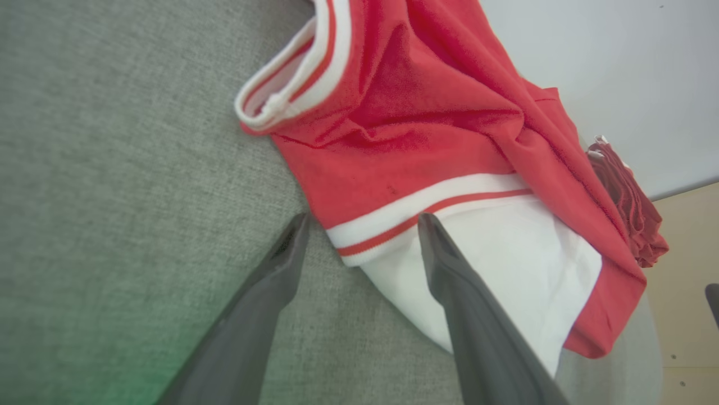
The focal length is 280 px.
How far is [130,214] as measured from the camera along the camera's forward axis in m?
0.07

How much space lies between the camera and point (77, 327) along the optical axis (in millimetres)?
63

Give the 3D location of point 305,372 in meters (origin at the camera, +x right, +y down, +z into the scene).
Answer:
(-0.019, 0.055, 0.092)

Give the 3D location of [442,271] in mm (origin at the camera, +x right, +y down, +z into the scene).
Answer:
(24, 17, 80)

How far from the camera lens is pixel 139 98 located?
0.08 meters

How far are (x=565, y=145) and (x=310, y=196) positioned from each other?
0.16 m

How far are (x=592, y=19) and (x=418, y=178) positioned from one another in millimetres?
624

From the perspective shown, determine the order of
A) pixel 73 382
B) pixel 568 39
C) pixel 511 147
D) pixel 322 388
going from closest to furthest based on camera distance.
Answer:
pixel 73 382 < pixel 322 388 < pixel 511 147 < pixel 568 39

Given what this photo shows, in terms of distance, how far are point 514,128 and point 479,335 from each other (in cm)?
11.9

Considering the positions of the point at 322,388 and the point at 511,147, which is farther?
the point at 511,147

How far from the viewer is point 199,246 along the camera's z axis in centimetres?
8.1

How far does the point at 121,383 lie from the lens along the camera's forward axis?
2.59 inches

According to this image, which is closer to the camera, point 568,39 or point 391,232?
point 391,232

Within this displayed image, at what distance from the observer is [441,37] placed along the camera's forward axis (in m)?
0.12

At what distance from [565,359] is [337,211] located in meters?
0.22

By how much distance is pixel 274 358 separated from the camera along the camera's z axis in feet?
0.29

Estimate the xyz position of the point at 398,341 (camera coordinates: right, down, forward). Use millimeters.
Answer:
(16, 56, 117)

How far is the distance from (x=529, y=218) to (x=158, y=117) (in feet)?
0.60

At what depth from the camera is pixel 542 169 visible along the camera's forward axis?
0.481 feet

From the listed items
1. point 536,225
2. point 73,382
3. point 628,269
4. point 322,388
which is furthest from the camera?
point 628,269

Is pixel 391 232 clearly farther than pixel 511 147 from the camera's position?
No

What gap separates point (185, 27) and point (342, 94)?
0.06 m

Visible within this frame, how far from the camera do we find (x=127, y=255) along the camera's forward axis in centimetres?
7.1
